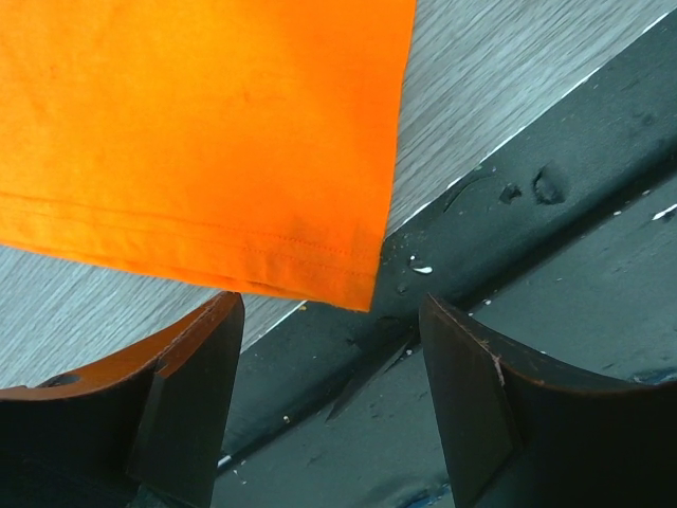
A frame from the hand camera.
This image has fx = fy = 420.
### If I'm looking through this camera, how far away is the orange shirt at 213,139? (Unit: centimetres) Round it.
16 cm

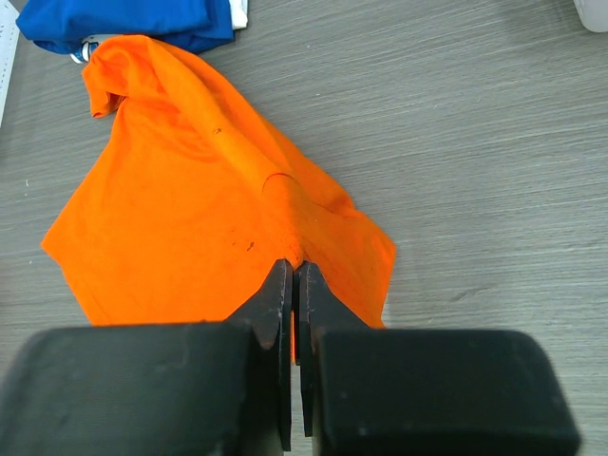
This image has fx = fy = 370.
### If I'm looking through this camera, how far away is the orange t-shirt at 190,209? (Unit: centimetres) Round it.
42 cm

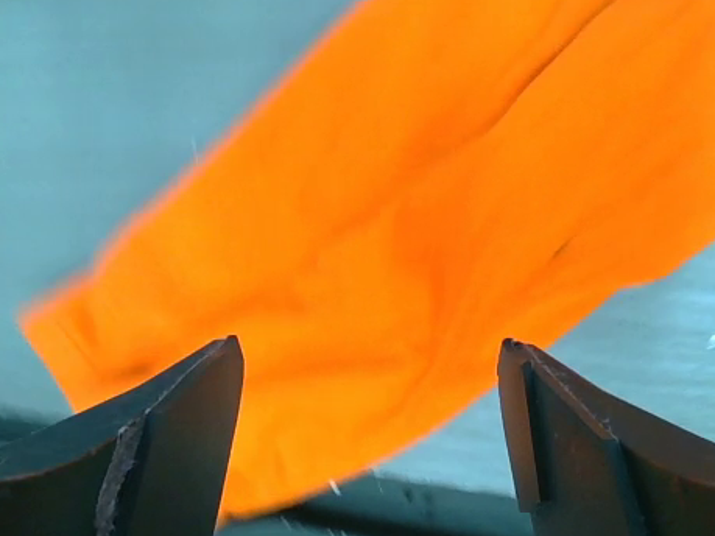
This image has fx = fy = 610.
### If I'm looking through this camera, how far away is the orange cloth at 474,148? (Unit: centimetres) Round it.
29 cm

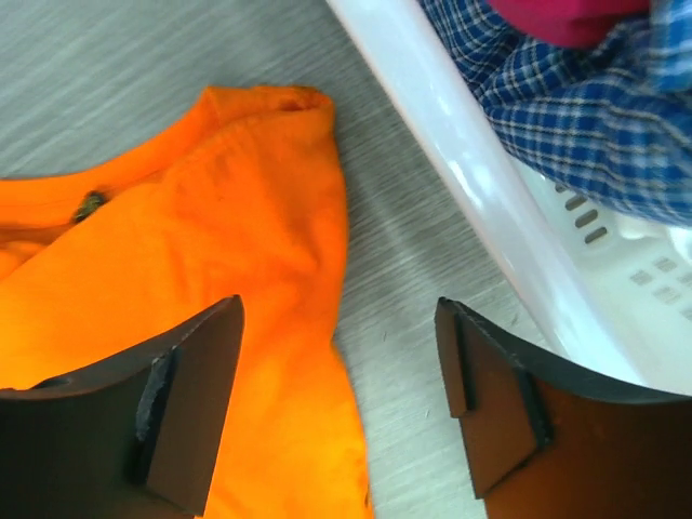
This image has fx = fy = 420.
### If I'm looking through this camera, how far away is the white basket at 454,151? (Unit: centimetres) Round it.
8 cm

